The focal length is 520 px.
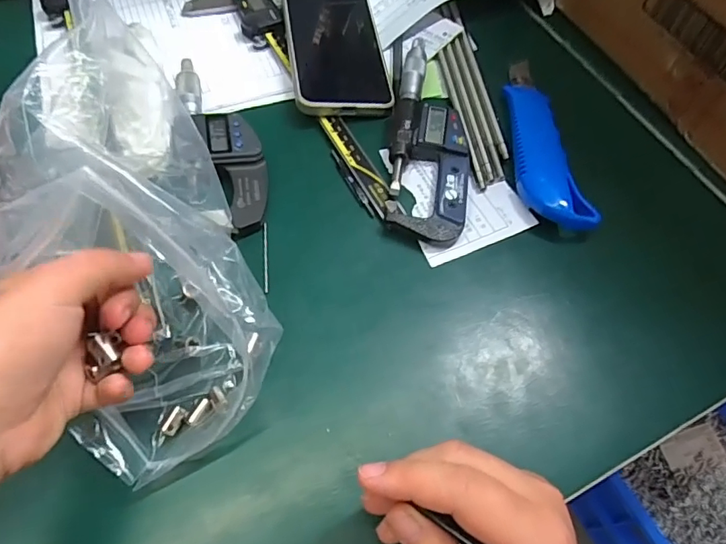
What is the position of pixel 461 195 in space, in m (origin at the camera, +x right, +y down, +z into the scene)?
(0.065, -0.051, 0.345)

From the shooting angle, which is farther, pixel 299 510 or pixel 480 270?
pixel 480 270

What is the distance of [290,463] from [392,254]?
14.1 cm

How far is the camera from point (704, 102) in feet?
1.20

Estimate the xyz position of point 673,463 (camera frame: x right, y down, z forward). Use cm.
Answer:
(50.8, 31.2, 84.8)

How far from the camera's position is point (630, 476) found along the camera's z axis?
2.748ft

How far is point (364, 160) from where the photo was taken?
36.7cm

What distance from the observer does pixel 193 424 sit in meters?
0.27

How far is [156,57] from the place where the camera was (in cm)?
39.9

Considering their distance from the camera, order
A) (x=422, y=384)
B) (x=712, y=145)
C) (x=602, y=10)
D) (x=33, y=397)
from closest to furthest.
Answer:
(x=33, y=397) < (x=422, y=384) < (x=712, y=145) < (x=602, y=10)

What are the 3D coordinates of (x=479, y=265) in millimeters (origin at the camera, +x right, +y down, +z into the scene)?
(76, -4, 339)

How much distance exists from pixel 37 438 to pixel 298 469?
12.3 centimetres

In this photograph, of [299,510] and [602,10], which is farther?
[602,10]

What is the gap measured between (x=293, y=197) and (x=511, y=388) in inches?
7.36

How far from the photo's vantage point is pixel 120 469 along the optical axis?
25.6 cm

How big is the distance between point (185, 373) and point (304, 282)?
0.09 meters

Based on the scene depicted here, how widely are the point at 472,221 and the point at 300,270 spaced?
11.9 cm

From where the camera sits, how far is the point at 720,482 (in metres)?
0.83

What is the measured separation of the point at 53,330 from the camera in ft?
0.66

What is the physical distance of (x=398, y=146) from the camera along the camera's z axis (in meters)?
0.36

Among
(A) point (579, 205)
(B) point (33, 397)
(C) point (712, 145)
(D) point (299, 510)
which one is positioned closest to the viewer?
(B) point (33, 397)

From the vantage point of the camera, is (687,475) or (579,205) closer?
(579,205)

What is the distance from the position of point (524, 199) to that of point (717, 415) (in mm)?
787
